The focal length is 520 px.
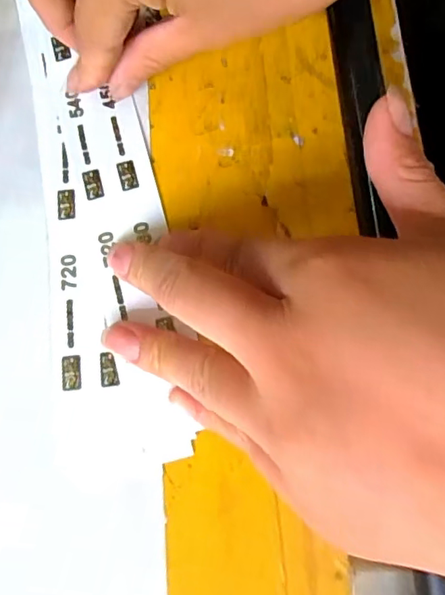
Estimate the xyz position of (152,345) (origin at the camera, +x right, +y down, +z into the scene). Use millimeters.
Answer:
(-25, 15, 193)

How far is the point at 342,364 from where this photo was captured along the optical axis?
13.3 centimetres

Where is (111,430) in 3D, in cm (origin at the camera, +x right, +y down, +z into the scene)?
(-4.1, 4.7, 20.8)

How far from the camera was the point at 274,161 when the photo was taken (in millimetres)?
212

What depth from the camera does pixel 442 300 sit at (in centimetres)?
12.8

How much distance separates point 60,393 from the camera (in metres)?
0.21

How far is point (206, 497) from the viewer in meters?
0.21

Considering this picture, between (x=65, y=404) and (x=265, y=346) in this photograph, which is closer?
(x=265, y=346)

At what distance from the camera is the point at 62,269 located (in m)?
0.21

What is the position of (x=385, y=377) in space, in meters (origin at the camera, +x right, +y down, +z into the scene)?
(0.037, 0.017, 0.129)

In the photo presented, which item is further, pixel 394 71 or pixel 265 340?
pixel 394 71

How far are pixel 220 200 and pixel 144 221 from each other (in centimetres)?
3.2

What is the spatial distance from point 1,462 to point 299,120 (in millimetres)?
175

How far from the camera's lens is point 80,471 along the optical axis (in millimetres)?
208

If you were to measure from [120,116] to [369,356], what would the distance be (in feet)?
0.47

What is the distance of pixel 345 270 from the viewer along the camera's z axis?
0.14 meters

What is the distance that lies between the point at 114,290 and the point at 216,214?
50 millimetres

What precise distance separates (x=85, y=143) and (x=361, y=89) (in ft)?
0.37

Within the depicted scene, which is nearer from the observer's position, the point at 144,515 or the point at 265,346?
the point at 265,346

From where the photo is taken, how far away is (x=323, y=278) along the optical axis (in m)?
0.14
